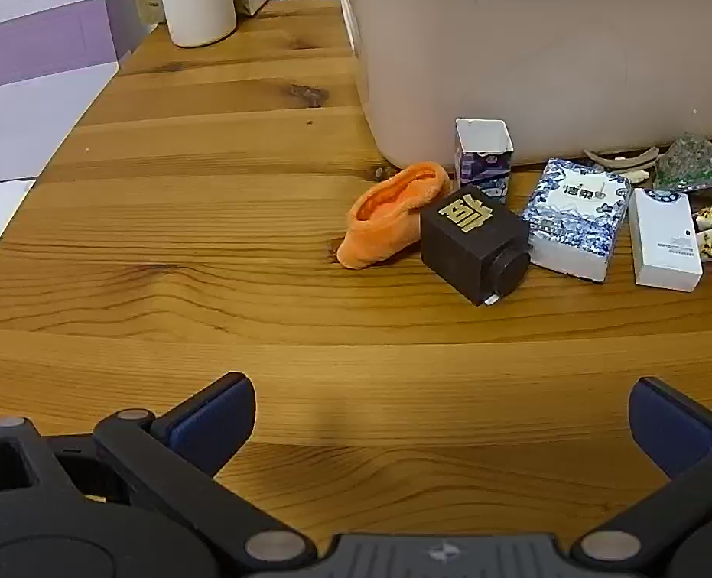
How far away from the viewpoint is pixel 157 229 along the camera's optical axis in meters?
0.307

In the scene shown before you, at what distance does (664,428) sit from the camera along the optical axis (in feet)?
0.370

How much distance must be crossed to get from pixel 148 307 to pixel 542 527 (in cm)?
20.3

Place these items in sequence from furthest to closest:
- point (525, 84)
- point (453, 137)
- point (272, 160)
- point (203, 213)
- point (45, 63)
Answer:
1. point (45, 63)
2. point (272, 160)
3. point (203, 213)
4. point (453, 137)
5. point (525, 84)

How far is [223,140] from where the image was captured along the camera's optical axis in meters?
0.360

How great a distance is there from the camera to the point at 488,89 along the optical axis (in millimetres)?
258

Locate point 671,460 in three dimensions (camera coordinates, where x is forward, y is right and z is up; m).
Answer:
(0.108, 0.068, -0.040)

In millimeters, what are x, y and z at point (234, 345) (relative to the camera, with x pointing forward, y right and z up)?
(250, -55, -26)

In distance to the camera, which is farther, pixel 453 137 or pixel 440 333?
pixel 453 137

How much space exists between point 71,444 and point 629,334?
0.721ft

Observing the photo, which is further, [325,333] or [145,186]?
[145,186]

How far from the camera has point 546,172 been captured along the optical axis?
27.6 centimetres

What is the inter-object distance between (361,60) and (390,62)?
39 mm

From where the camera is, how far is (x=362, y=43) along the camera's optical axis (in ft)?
0.875

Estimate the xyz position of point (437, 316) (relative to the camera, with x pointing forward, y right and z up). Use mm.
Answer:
(250, 35, -12)

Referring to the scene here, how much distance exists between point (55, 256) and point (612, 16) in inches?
12.89

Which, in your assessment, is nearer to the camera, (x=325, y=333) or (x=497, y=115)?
(x=325, y=333)

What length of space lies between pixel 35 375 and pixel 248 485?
12.8 cm

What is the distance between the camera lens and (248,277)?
10.92 inches

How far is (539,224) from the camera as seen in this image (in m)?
0.251

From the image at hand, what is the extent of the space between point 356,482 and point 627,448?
0.104 meters

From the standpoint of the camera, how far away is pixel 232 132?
0.365m

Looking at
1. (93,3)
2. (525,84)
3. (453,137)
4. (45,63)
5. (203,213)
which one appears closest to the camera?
(525,84)
